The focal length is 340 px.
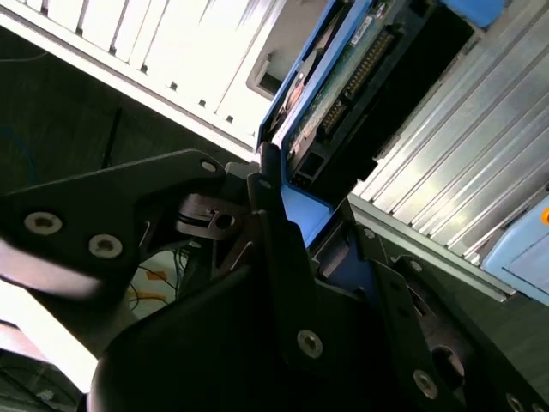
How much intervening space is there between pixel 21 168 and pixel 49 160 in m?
0.14

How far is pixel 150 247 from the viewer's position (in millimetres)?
96

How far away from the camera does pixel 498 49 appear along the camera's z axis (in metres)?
0.37

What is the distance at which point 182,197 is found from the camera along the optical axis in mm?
99

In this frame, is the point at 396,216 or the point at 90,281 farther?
the point at 396,216

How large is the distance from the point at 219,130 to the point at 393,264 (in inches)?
13.62

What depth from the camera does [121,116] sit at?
1245 mm

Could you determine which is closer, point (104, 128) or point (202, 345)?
point (202, 345)

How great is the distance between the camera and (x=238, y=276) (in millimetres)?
82

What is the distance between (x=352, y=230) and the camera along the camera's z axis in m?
0.13

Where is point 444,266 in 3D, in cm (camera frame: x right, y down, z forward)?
(27.3, 9.9, 53.9)

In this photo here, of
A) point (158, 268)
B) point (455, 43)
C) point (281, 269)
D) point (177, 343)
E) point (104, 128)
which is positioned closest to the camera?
point (177, 343)

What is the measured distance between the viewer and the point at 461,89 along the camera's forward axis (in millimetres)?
396

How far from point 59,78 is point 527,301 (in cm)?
236.3

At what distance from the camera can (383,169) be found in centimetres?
45.2

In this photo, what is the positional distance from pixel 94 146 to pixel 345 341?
1448mm

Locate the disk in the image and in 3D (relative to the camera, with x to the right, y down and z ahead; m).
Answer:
[344, 85], at (0.025, -0.041, 0.118)

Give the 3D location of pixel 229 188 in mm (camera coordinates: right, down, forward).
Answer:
(-15, -5, 112)
